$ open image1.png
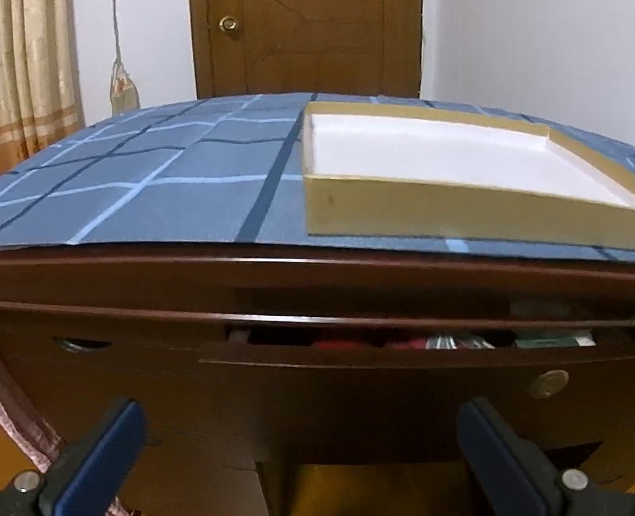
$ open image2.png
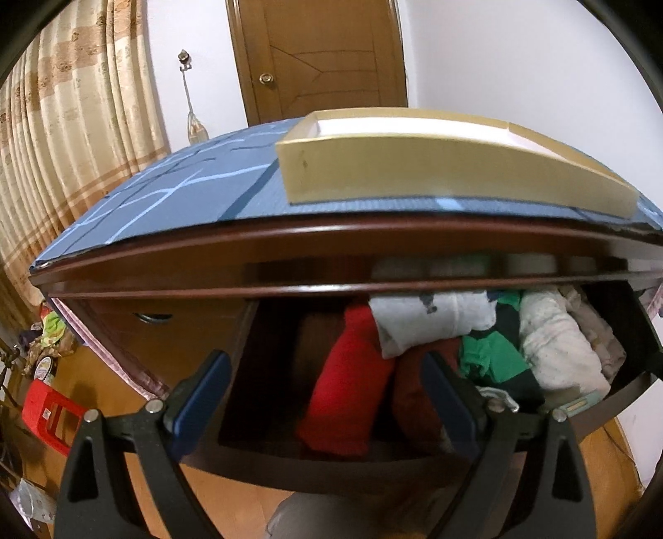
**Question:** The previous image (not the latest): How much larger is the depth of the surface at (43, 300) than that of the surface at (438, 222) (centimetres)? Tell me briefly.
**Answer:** Just about 2.8cm.

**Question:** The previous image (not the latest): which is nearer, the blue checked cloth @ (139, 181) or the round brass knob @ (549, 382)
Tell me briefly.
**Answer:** Should be the round brass knob.

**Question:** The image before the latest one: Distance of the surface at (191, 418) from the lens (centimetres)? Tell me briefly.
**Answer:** Roughly 33.7cm.

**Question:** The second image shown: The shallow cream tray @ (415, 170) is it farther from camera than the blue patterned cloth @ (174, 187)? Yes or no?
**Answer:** No

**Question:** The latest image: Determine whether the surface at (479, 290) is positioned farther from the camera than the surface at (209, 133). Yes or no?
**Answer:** No

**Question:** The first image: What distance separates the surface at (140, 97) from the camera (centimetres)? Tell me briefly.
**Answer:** 113.4cm or so.

